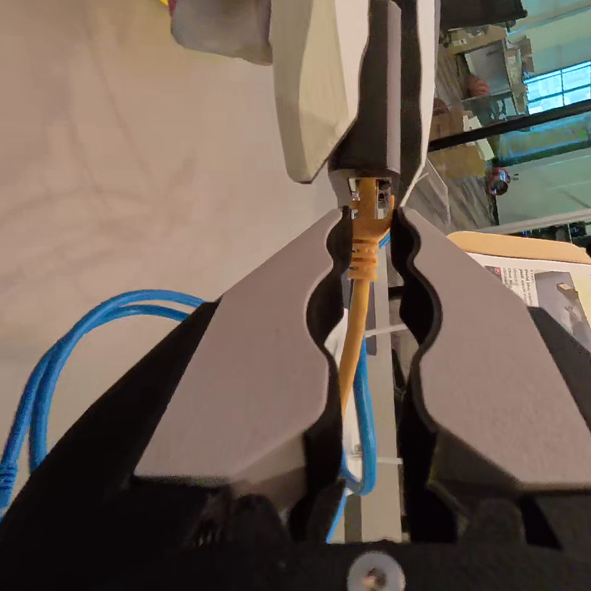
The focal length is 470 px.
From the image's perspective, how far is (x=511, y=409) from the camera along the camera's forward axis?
7.0 centimetres

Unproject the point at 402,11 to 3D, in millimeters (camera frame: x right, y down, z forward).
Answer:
(40, -105, 163)

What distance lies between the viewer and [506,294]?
0.09 meters

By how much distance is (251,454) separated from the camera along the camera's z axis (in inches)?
2.76

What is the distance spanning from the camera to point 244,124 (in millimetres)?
500

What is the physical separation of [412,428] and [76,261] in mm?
295

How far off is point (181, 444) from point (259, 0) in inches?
4.45

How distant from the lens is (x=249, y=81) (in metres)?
0.52

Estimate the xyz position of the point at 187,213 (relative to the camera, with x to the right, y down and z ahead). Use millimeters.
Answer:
(-86, -70, 412)

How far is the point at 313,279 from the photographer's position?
0.10 meters

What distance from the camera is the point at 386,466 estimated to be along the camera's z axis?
69.5cm

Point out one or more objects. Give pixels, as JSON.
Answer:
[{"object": "yellow cord", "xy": [361, 281]}]

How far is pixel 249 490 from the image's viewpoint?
6.8 centimetres
